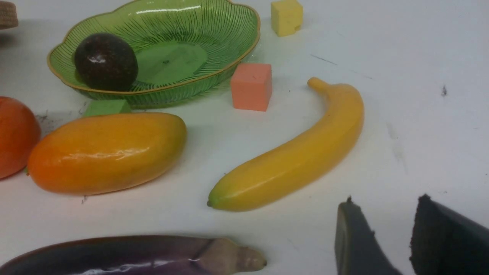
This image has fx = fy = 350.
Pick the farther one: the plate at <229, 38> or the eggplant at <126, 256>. the plate
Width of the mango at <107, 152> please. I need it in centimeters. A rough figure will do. 6 centimeters
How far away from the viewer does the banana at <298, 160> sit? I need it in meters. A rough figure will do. 0.26 meters
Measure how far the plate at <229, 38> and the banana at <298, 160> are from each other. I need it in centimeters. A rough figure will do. 25 centimeters
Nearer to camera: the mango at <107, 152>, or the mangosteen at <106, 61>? the mango
